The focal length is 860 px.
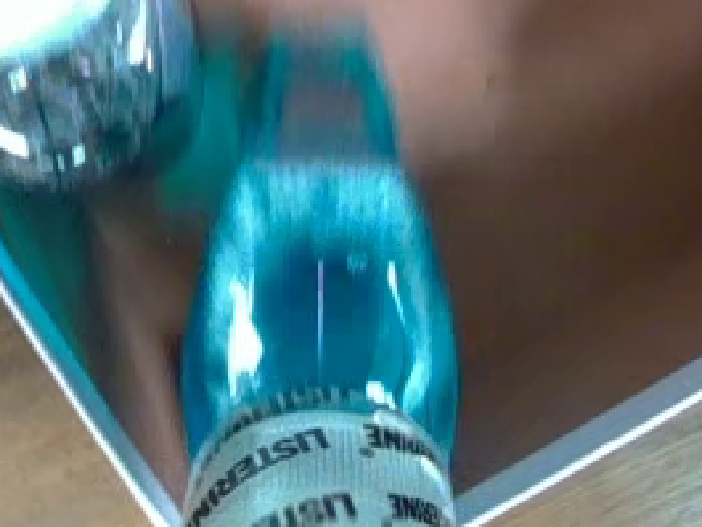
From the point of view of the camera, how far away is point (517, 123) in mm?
252

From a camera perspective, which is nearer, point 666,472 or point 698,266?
point 698,266

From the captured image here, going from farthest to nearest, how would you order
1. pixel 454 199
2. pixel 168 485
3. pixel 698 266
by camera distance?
pixel 454 199 > pixel 698 266 > pixel 168 485

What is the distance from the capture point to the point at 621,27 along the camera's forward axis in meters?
0.252

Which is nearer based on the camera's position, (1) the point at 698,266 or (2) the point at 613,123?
(1) the point at 698,266

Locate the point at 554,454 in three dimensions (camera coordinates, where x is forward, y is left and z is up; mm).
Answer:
(172, -41, -38)

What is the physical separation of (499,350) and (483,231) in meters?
0.035

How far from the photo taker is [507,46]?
0.250 metres

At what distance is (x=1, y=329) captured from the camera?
0.812 ft

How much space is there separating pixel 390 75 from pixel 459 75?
0.020m

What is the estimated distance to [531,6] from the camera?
0.250 m

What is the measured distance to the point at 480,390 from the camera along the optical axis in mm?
236

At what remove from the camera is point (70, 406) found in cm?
25.2

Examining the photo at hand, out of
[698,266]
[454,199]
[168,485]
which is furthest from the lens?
[454,199]

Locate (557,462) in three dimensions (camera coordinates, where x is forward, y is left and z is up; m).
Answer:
(0.172, -0.041, -0.040)

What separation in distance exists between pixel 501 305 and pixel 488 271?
1.1 cm

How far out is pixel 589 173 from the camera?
10.03 inches

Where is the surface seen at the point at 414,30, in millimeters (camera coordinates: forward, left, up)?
(248, -18, 66)

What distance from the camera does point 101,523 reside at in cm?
25.6

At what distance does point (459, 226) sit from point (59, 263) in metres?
0.118

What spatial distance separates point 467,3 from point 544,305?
0.090 m

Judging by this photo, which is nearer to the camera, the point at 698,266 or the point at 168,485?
the point at 168,485

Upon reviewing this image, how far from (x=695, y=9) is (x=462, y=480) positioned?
0.517ft
